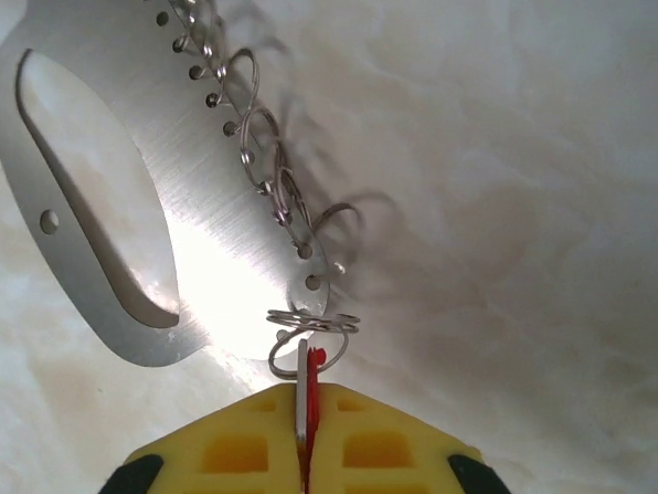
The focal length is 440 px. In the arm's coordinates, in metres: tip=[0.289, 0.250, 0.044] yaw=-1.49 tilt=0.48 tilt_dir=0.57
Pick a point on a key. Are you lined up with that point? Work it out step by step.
Key: at (303, 377)
Going straight down, the gripper lands at: (336, 358)
Error right in the picture ≈ 0.001 m
Error up in the picture ≈ 0.011 m, ignoring height (the point only appears below the landing spot because of the viewpoint)
Picture right, in the arm's axes = (cos(yaw), sin(yaw)) = (cos(-1.49), sin(-1.49)) = (0.081, -0.997)
Picture up, in the arm's axes = (-sin(yaw), cos(yaw)) = (0.997, 0.081)
Move = error right × picture right + error up × picture up = 0.001 × (0.081, -0.997) + 0.011 × (0.997, 0.081) = (0.011, 0.000) m
Goal = tip + move = (0.289, 0.250) + (0.011, 0.000) = (0.300, 0.250) m
Distance to move = √(0.011² + 0.000²) = 0.011 m
Lined up (within 0.02 m)? 0.011 < 0.02, so yes
